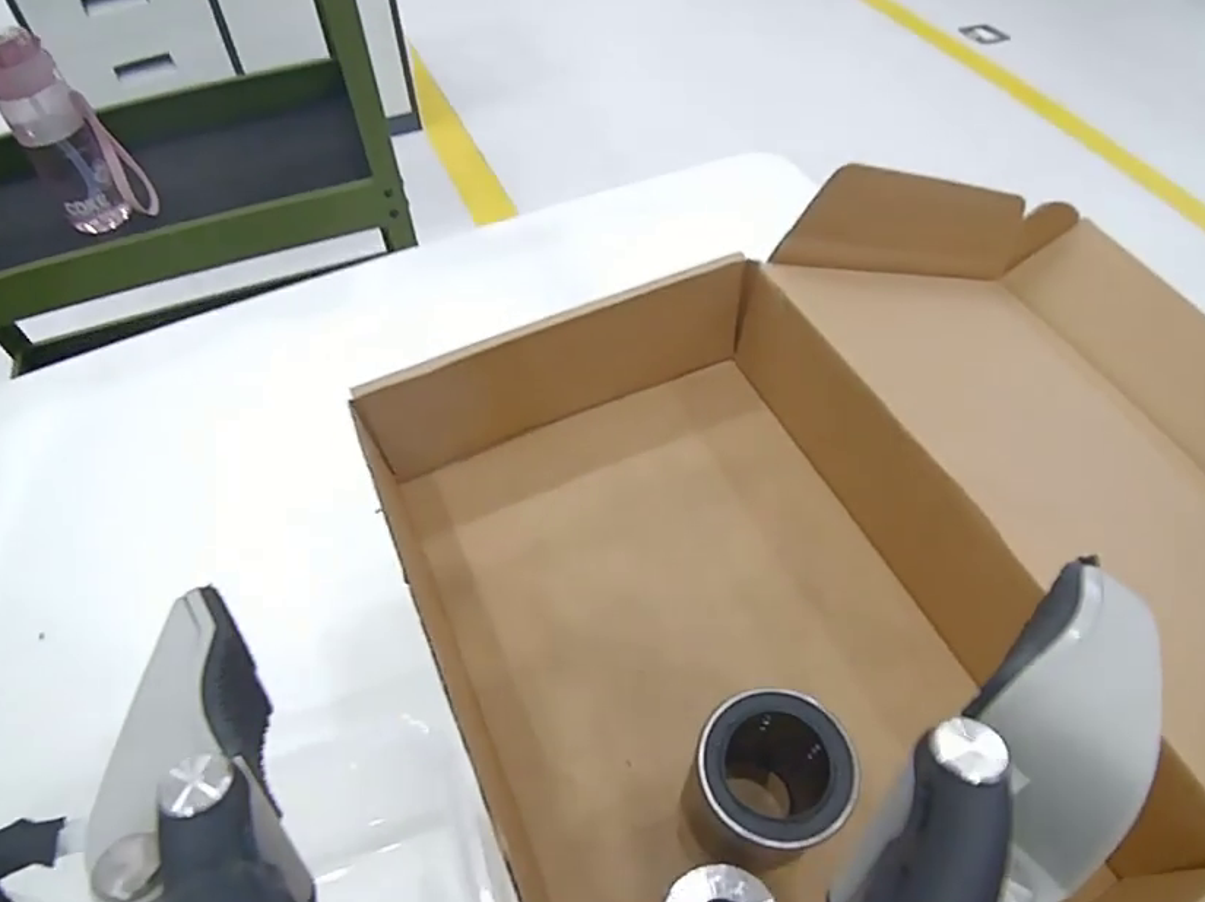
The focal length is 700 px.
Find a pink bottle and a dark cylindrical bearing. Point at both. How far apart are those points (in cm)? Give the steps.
Pink bottle: pixel (56, 124), depth ≈ 73.0 cm
Dark cylindrical bearing: pixel (770, 788), depth ≈ 25.8 cm
Difference in the image plane ≈ 86.6 cm
Depth difference = 73.0 - 25.8 = 47.2 cm
Total distance = sqrt(difference in the image plane^2 + depth difference^2) = sqrt(86.6^2 + 47.2^2) = 98.6 cm
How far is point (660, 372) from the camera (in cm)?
38.0
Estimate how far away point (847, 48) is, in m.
1.701
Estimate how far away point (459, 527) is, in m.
0.348
